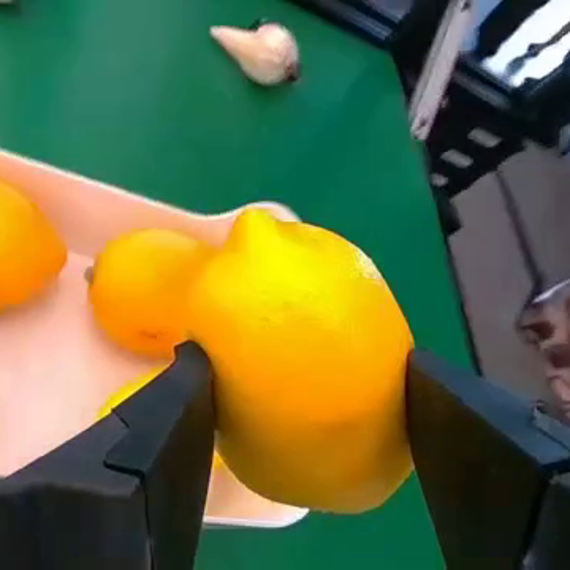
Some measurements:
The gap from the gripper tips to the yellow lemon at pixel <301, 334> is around 0.020m.
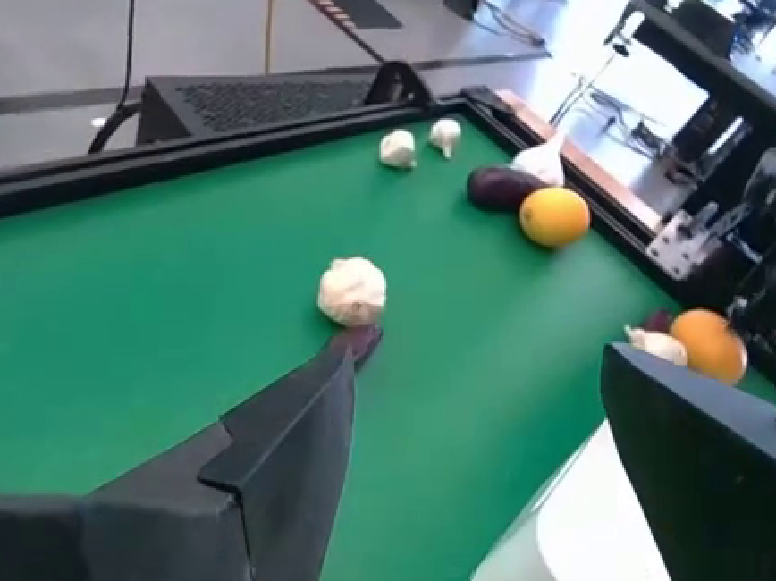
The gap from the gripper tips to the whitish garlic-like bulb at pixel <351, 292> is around 0.271m.
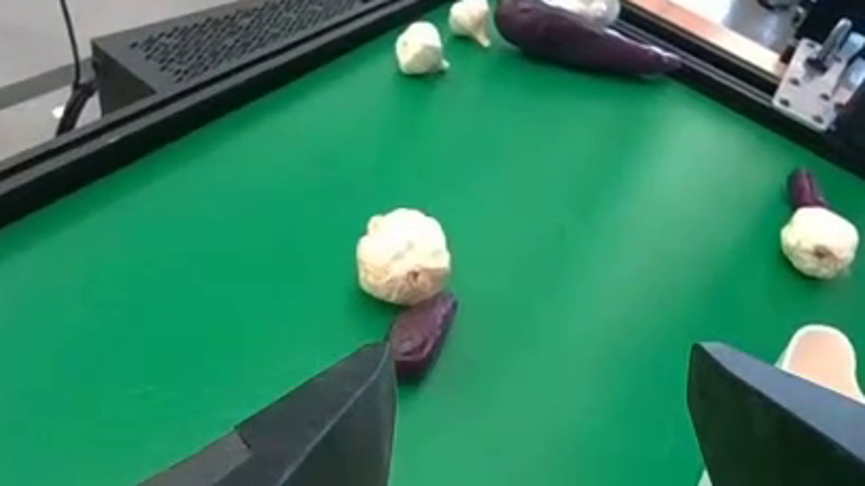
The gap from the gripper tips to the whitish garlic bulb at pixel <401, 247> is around 0.220m.
